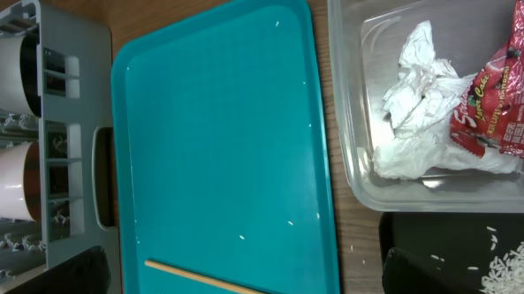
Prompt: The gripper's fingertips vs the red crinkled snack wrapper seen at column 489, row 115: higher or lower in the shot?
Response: The gripper's fingertips are lower in the shot.

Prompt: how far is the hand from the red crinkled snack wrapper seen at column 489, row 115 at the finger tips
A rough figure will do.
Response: 8 inches, roughly.

